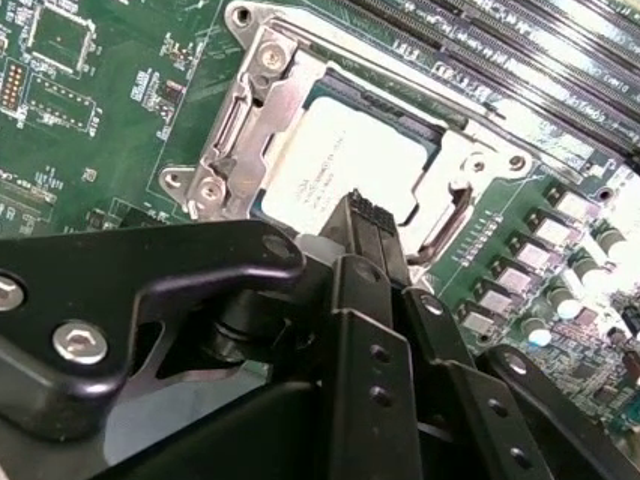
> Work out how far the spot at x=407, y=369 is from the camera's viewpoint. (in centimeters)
9.3 cm from the camera.
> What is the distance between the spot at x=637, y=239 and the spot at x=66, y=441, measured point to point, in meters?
Approximately 0.190 m.
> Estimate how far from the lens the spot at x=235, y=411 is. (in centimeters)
7.9 cm, roughly.
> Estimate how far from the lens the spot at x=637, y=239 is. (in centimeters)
About 20.0 cm from the camera.
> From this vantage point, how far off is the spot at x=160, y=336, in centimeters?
9.7 cm.
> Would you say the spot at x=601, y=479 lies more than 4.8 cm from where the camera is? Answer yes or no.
Yes
